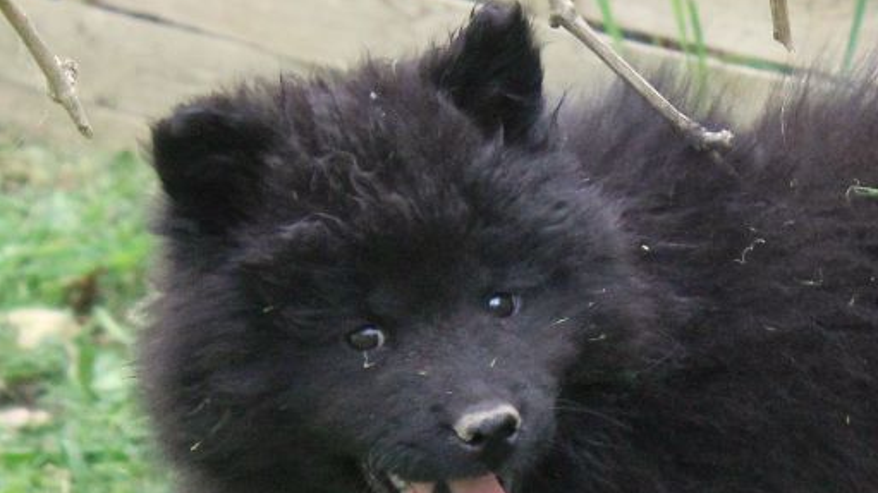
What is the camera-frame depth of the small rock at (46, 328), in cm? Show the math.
Edges: (11, 332), (76, 318)
Physical size across the view: about 17.7 cm
Apparent size = sqrt((76 - 11)^2 + (332 - 318)^2) = 66 px
Focal length: about 2180 px
Distance = focal length * physical size / apparent size = 2180 * 17.7 / 66 = 584.6 cm
